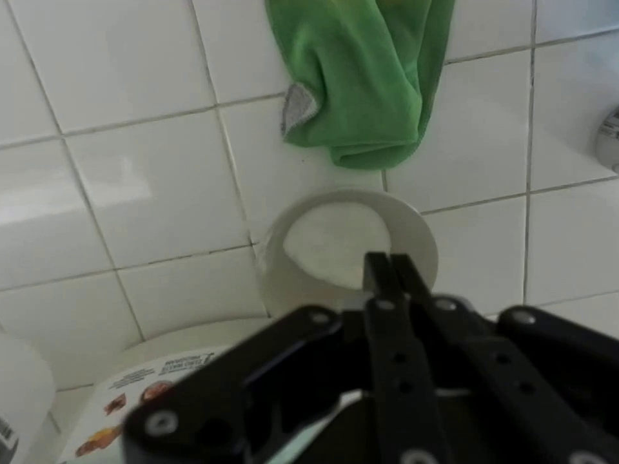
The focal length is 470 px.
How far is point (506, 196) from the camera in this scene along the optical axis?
1.229ft

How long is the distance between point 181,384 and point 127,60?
0.279 metres

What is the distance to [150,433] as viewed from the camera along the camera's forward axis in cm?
8.3

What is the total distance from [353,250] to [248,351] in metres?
0.272

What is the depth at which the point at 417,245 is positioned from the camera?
337mm

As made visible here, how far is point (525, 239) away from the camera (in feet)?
1.287

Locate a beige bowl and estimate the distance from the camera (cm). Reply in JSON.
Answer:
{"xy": [419, 238], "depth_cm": 33.0}

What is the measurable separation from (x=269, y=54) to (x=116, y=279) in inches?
8.52

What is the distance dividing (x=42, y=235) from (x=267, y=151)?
18.7cm

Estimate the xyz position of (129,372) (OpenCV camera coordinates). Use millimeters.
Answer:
(-139, 109, 364)

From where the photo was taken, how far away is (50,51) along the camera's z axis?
309 mm

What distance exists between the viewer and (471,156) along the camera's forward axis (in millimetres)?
359

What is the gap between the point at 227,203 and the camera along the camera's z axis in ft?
1.191

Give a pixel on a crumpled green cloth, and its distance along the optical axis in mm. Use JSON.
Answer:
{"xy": [371, 83], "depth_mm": 300}

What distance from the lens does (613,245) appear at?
1.311 ft

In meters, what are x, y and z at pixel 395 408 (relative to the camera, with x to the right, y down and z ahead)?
(0.015, 0.030, 0.081)

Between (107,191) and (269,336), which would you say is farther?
(107,191)

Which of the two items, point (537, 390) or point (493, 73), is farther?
point (493, 73)

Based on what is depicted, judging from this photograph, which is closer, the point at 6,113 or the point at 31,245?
the point at 6,113
